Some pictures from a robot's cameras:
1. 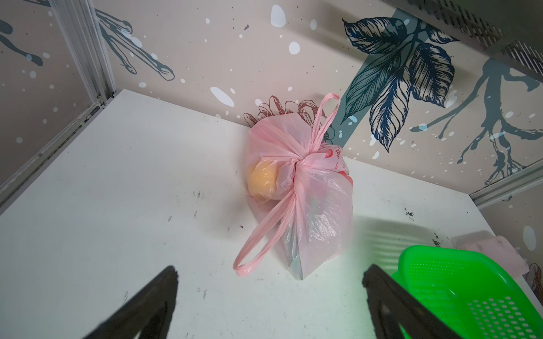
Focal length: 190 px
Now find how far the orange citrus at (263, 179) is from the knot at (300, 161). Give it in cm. 7.4 cm.
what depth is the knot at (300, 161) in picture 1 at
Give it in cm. 34.4 cm.
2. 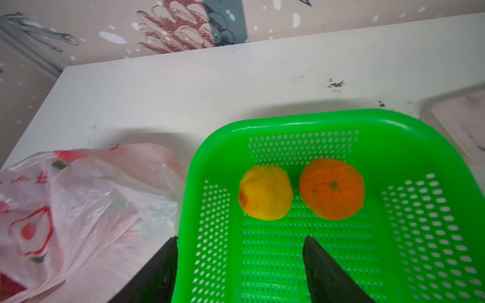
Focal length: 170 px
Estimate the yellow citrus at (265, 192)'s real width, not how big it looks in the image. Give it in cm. 6.7 cm.
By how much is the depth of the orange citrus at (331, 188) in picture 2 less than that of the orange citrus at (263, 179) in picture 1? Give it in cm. 16.9 cm.
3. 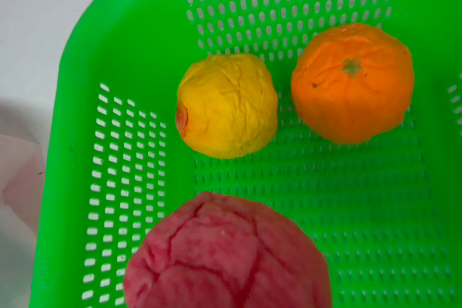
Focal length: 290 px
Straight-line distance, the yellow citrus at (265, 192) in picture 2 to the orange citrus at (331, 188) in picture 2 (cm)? 7.2 cm.
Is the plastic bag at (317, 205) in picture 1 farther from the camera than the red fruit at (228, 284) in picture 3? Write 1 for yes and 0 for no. 1
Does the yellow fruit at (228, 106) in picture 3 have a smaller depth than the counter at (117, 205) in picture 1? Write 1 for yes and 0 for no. 1
